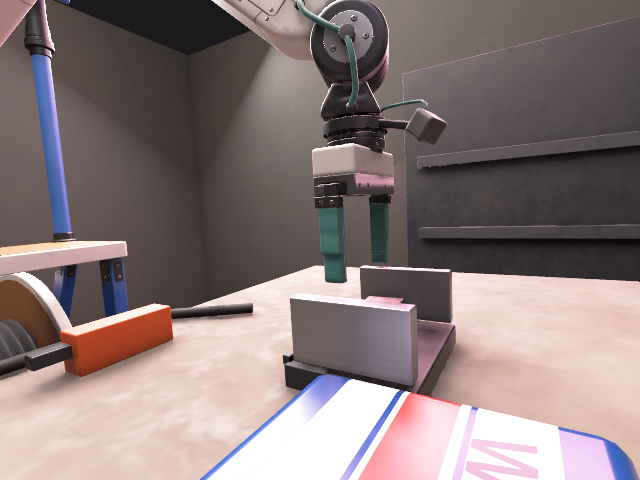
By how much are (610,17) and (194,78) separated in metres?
2.02

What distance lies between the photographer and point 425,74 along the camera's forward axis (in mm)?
1241

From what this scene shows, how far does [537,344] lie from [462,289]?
24.4cm

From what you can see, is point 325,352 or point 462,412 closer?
point 462,412

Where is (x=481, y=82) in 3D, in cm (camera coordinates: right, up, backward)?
(53.7, 52.4, -115.4)

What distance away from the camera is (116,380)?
0.34m

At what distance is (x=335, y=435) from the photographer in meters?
0.19

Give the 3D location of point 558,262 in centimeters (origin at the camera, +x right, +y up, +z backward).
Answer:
(75.7, -7.1, -110.1)

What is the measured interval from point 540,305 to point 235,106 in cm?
191.1

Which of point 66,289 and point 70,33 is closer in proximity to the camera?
point 66,289

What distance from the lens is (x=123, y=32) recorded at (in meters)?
1.80

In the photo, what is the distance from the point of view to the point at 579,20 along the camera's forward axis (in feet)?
3.89

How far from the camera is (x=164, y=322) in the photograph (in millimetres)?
436

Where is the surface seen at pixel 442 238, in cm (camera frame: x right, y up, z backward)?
(44.4, 0.5, -125.6)

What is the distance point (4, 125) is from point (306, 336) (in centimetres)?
175.2

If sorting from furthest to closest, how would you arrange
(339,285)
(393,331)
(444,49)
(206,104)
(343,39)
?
(206,104) → (444,49) → (339,285) → (343,39) → (393,331)

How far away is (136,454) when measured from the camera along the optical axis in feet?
0.78

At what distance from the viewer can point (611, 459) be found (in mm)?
165

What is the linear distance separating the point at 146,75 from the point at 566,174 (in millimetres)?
2040

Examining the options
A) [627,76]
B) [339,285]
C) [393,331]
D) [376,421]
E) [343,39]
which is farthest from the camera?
[627,76]

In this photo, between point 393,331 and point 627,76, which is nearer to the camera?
point 393,331

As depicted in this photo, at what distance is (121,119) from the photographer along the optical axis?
179.8 centimetres

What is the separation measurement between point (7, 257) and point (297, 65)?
1.57 m
